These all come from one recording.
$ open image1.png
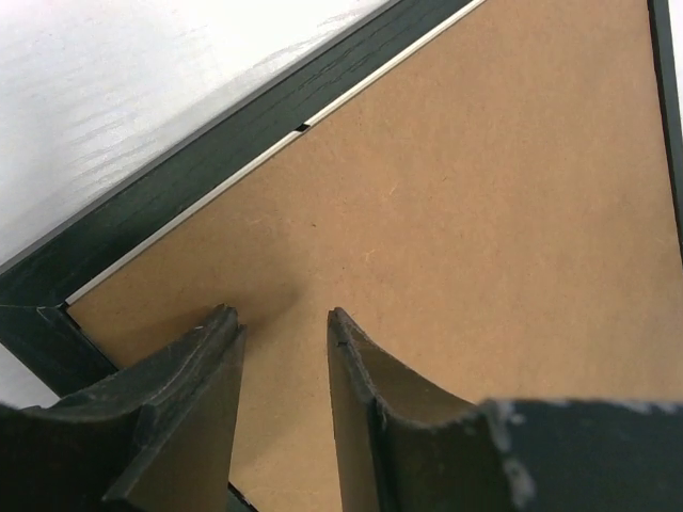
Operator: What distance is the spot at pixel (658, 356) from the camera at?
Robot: 35.1 cm
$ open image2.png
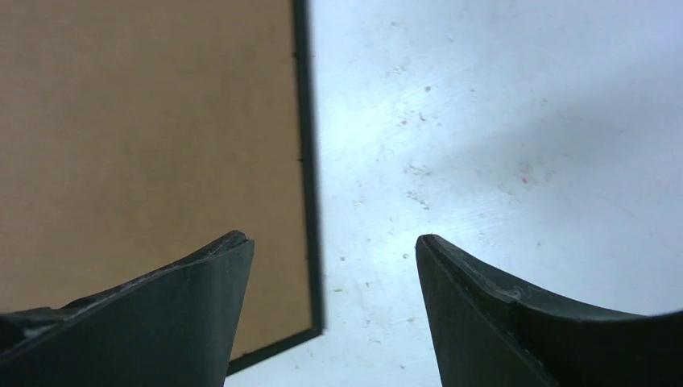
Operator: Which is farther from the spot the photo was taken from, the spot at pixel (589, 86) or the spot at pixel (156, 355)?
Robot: The spot at pixel (589, 86)
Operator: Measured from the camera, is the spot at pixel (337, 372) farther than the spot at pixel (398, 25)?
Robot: Yes
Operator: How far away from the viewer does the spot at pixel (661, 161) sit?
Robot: 29.8 cm
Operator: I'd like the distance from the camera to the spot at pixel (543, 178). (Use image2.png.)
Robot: 33.4 cm
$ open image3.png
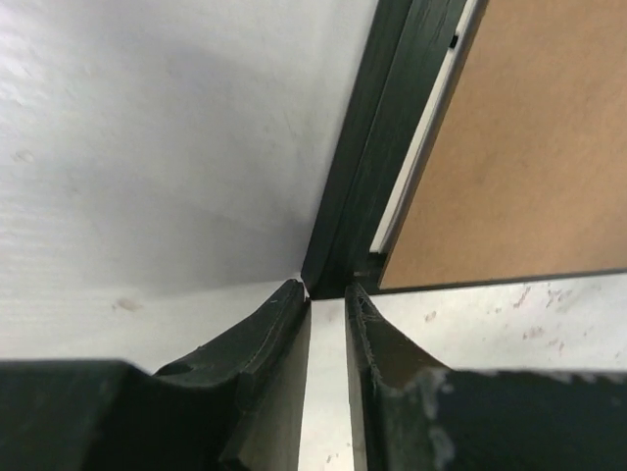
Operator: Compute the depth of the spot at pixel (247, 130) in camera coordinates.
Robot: 11.7 cm
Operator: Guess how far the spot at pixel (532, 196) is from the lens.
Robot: 15.7 cm
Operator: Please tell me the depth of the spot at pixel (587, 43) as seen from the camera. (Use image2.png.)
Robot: 29.8 cm
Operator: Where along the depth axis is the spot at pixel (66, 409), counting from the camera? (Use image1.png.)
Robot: 6.3 cm
